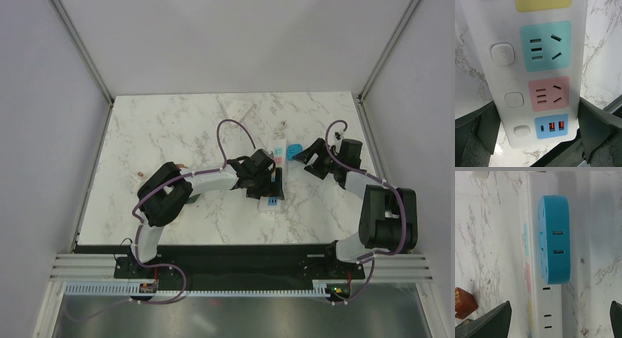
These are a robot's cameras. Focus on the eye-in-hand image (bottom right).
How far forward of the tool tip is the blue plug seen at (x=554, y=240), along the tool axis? The approach depth from the fingertips to the blue plug seen at (x=554, y=240) is about 26 mm.
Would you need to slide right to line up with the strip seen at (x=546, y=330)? no
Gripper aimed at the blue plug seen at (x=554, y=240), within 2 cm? no
